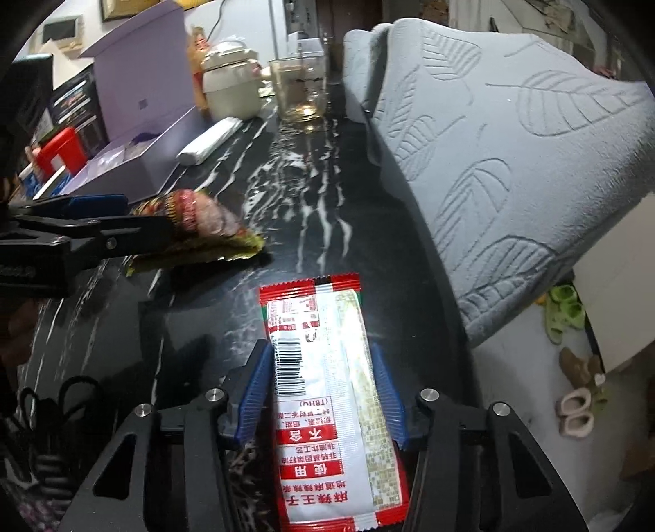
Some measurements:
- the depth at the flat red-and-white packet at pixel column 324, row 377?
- 0.11m
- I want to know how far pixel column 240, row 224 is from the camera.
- 0.16m
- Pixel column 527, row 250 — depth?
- 0.13m
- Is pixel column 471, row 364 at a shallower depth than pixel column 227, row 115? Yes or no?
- Yes
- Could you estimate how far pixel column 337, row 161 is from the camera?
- 0.25m
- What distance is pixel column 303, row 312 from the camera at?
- 0.13m
